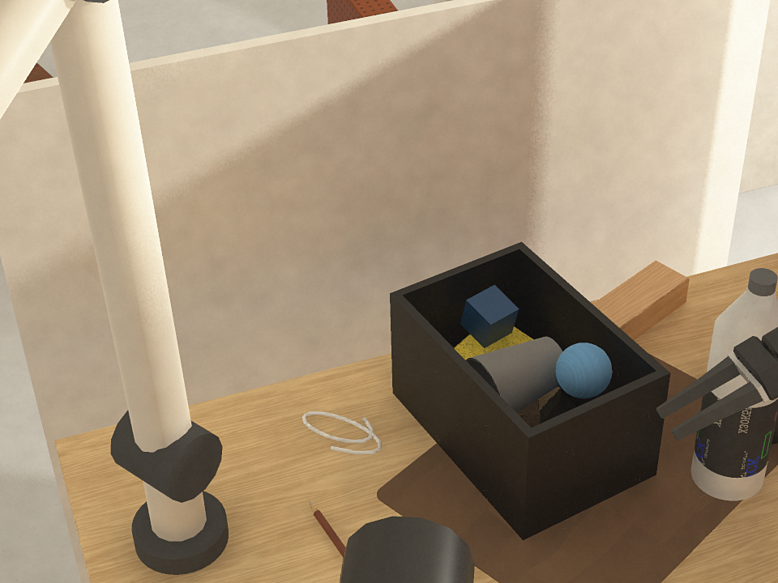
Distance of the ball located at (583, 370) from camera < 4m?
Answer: Yes.
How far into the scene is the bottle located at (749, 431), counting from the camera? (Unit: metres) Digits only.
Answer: 1.62
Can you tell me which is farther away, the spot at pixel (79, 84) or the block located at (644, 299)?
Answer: block located at (644, 299)
